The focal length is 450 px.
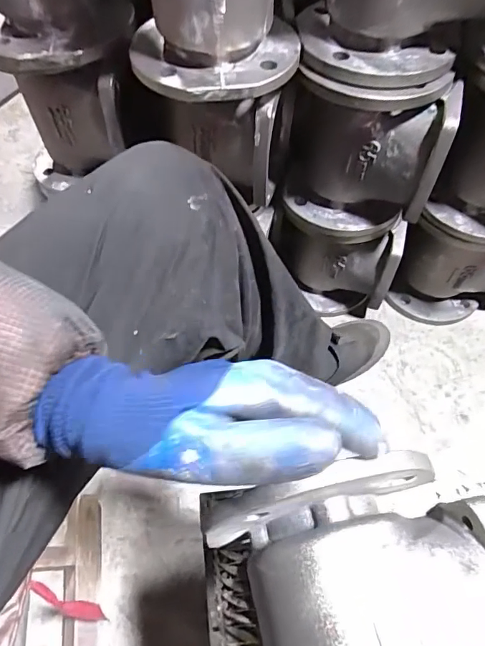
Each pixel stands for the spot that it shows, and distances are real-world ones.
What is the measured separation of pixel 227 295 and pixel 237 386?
14.5 centimetres

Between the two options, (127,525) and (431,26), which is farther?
(127,525)

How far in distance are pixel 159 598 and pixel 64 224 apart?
1.580 feet

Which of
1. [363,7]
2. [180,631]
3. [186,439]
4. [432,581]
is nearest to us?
[186,439]

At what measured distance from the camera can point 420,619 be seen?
25.5 cm

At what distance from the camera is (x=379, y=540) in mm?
276

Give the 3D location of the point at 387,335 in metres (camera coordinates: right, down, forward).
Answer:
(0.235, 0.020, 0.728)

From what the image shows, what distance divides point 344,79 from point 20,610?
1.844ft

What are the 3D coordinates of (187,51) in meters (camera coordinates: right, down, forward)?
(-0.054, -0.266, 0.450)

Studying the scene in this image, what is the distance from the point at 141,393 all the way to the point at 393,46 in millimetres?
438

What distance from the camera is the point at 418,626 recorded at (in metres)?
0.253

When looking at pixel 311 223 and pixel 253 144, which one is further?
pixel 311 223

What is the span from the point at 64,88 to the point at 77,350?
43.1cm

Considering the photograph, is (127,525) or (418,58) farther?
(127,525)

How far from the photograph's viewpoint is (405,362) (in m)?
0.734

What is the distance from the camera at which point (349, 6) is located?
0.449m

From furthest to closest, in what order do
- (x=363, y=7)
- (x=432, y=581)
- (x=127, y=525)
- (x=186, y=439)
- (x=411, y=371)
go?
1. (x=411, y=371)
2. (x=127, y=525)
3. (x=363, y=7)
4. (x=432, y=581)
5. (x=186, y=439)

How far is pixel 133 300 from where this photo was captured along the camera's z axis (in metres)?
0.329

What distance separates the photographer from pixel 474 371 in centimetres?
72.3

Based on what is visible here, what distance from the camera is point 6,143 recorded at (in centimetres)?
108.4

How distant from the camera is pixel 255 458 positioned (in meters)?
0.205

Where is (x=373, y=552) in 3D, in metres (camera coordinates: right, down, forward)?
(0.080, 0.141, 0.271)

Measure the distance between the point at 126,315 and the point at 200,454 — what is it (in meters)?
0.154
